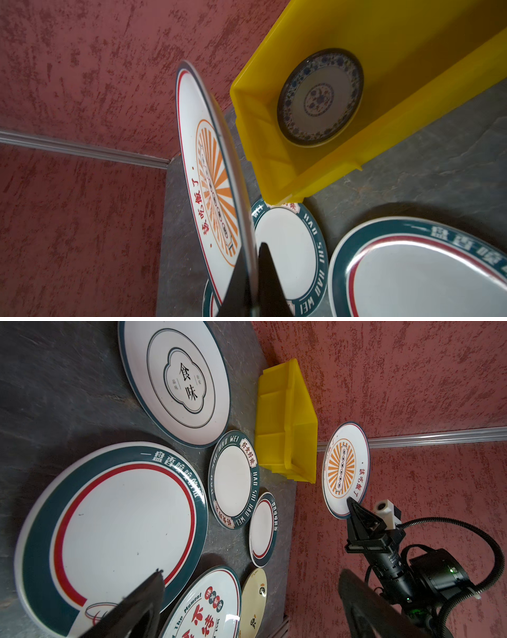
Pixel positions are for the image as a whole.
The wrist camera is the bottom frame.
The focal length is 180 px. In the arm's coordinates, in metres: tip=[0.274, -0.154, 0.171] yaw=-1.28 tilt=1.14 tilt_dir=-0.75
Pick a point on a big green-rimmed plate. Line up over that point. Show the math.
Big green-rimmed plate: pixel (110, 534)
Going straight down, the gripper lands at: (100, 538)
Offset right in the picture ≈ 0.009 m
Offset up in the picture ≈ 0.001 m
Picture right, in the arm's axes = (cos(yaw), sin(yaw)) = (cos(-1.28), sin(-1.28)) = (0.287, -0.958)
Picture up, in the arm's axes = (-sin(yaw), cos(yaw)) = (0.958, 0.287)
Move = offset right × picture right + offset up × picture up = 0.009 × (0.287, -0.958) + 0.001 × (0.958, 0.287) = (0.004, -0.008) m
New position = tip + move = (0.274, -0.154) + (0.004, -0.008) = (0.278, -0.162) m
Length of the move = √(0.004² + (-0.008)²) = 0.009 m
Lined up already (within 0.02 m)? 0.009 < 0.02, so yes
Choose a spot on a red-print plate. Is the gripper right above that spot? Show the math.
Red-print plate: pixel (202, 606)
Going straight down, the gripper lands at: (100, 538)
Offset right in the picture ≈ 0.138 m
Offset up in the picture ≈ -0.138 m
Picture right, in the arm's axes = (cos(yaw), sin(yaw)) = (cos(-1.28), sin(-1.28)) = (0.287, -0.958)
Picture up, in the arm's axes = (-sin(yaw), cos(yaw)) = (0.958, 0.287)
Move = offset right × picture right + offset up × picture up = 0.138 × (0.287, -0.958) + (-0.138) × (0.958, 0.287) = (-0.093, -0.172) m
New position = tip + move = (0.274, -0.154) + (-0.093, -0.172) = (0.181, -0.326) m
Length of the move = √((-0.093)² + (-0.172)²) = 0.196 m
Lined up (within 0.02 m)? 0.196 ≥ 0.02, so no
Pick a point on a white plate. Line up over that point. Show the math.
White plate: pixel (176, 380)
Going straight down, the gripper lands at: (100, 538)
Offset right in the picture ≈ 0.078 m
Offset up in the picture ≈ 0.175 m
Picture right, in the arm's axes = (cos(yaw), sin(yaw)) = (cos(-1.28), sin(-1.28)) = (0.287, -0.958)
Picture up, in the arm's axes = (-sin(yaw), cos(yaw)) = (0.958, 0.287)
Move = offset right × picture right + offset up × picture up = 0.078 × (0.287, -0.958) + 0.175 × (0.958, 0.287) = (0.190, -0.024) m
New position = tip + move = (0.274, -0.154) + (0.190, -0.024) = (0.464, -0.178) m
Length of the move = √(0.190² + (-0.024)²) = 0.192 m
Lined up already (within 0.02 m)? 0.192 ≥ 0.02, so no
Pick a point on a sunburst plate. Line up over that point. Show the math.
Sunburst plate: pixel (344, 468)
Going straight down, the gripper lands at: (100, 538)
Offset right in the picture ≈ 0.333 m
Offset up in the picture ≈ 0.073 m
Picture right, in the arm's axes = (cos(yaw), sin(yaw)) = (cos(-1.28), sin(-1.28)) = (0.287, -0.958)
Picture up, in the arm's axes = (-sin(yaw), cos(yaw)) = (0.958, 0.287)
Move = offset right × picture right + offset up × picture up = 0.333 × (0.287, -0.958) + 0.073 × (0.958, 0.287) = (0.166, -0.298) m
New position = tip + move = (0.274, -0.154) + (0.166, -0.298) = (0.440, -0.452) m
Length of the move = √(0.166² + (-0.298)²) = 0.341 m
Lined up already (within 0.02 m)? 0.341 ≥ 0.02, so no
